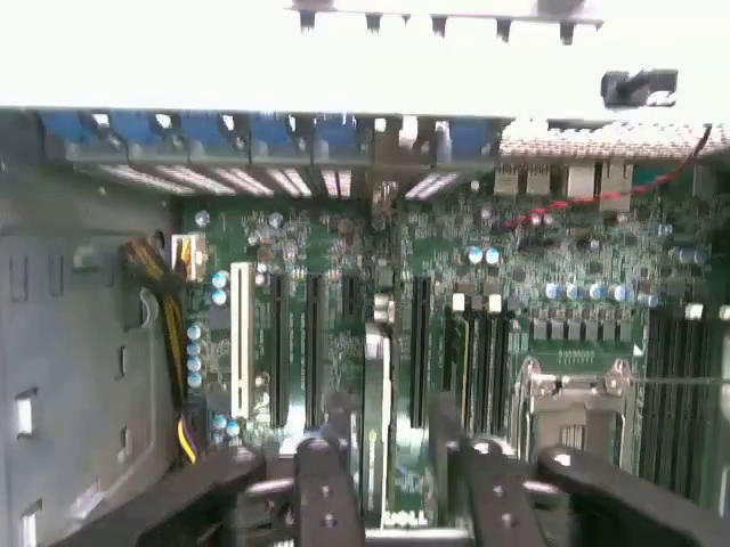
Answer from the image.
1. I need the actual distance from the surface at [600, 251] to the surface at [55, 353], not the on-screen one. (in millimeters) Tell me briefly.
Best guess: 274 millimetres.
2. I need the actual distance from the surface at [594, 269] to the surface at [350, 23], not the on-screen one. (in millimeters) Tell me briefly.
Best guess: 208 millimetres.
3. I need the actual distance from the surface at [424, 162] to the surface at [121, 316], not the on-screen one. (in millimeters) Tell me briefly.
Best guess: 151 millimetres.
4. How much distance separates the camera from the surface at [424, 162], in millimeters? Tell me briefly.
Roughly 152 millimetres from the viewpoint.
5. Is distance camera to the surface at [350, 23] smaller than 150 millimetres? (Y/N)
N.
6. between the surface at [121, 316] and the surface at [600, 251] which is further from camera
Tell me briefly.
That's the surface at [600, 251].
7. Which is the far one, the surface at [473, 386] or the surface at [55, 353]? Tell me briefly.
The surface at [473, 386] is the more distant one.
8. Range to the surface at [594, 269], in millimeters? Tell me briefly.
It's about 264 millimetres away.
